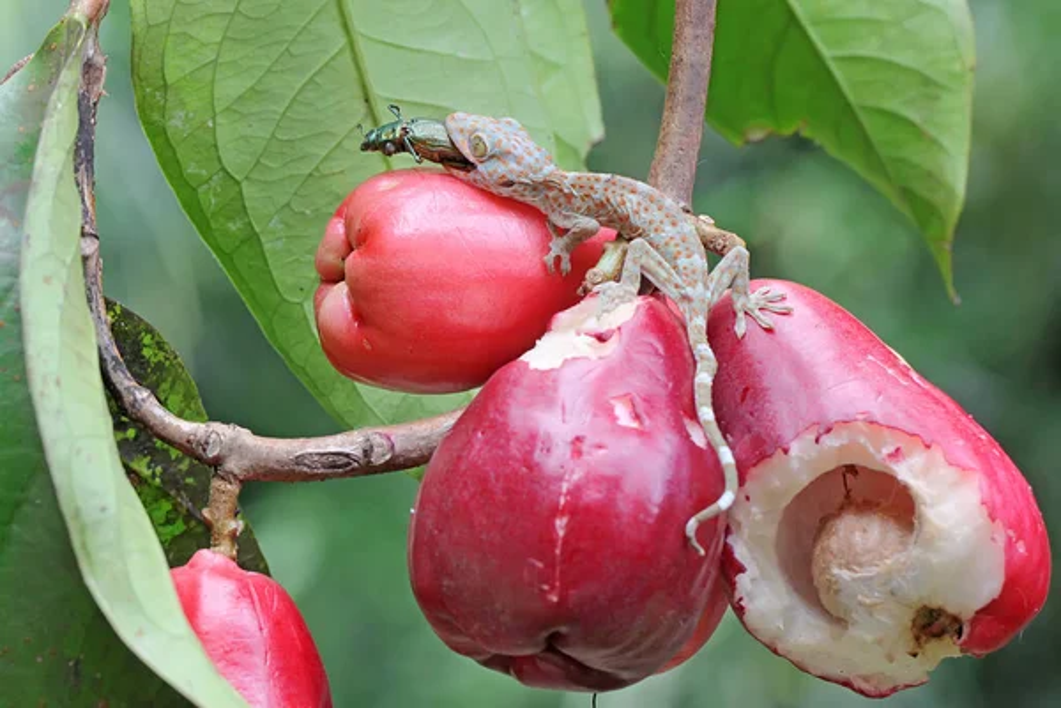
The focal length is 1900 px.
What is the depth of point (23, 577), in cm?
30.2
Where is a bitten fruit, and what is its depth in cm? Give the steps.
Pixel: (865, 505)
Edges: (727, 300), (957, 654)
Size in the image = sqrt((957 - 727)^2 + (654 - 300)^2) = 422 px
True size: about 6.8 cm
Distance from the camera = focal length * true size / size in the image = 1900 * 6.8 / 422 = 30.6 cm
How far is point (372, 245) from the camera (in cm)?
32.7
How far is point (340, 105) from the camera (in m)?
0.380
